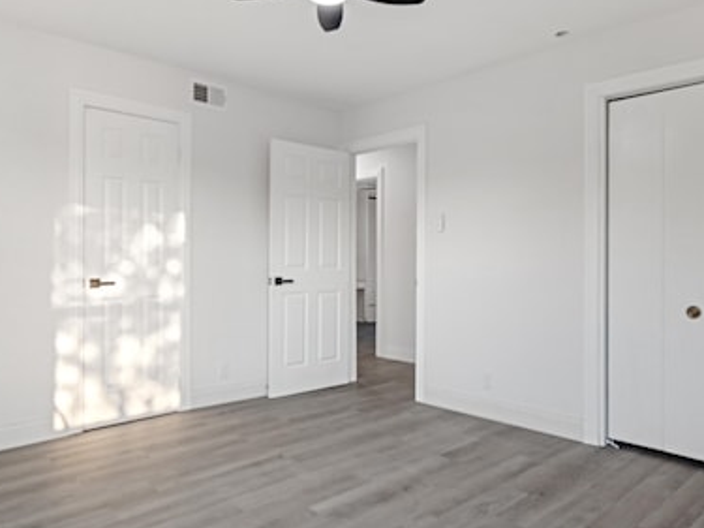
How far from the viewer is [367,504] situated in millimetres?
2678

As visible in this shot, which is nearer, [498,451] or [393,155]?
[498,451]

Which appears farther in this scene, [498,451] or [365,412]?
[365,412]

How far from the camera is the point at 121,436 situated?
3695 millimetres

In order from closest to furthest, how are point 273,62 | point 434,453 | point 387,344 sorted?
point 434,453 < point 273,62 < point 387,344

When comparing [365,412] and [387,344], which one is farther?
[387,344]

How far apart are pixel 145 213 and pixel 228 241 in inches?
28.7

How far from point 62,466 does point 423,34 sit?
343 centimetres

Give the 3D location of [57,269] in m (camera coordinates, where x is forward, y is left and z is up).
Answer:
(3.66, 1.96, -0.03)

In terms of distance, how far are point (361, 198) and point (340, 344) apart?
15.0 feet

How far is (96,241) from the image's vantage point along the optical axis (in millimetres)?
3836

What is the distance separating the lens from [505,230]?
4.03 m

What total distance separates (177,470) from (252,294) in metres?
1.86

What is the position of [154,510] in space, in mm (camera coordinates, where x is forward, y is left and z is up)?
(2630, 938, -1173)

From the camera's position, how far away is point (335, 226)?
5.21 meters

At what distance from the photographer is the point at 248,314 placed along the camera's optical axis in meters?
4.70

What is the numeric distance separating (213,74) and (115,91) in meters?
0.79

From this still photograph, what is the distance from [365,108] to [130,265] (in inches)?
101

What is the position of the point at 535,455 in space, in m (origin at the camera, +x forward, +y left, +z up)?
(3.34, -1.14, -1.18)

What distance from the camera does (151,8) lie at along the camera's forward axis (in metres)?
3.22

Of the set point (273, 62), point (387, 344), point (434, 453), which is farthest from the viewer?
point (387, 344)

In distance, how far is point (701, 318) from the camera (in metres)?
3.16

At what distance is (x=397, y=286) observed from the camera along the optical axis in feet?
22.0
